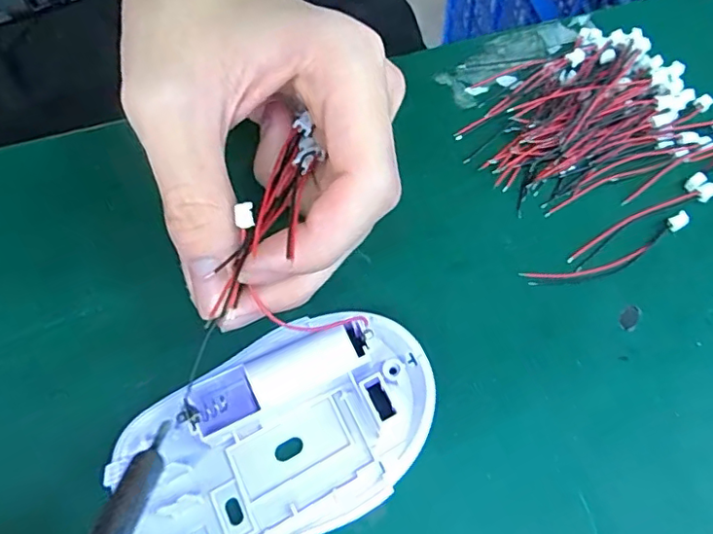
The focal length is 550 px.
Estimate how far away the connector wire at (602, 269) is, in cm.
20.7
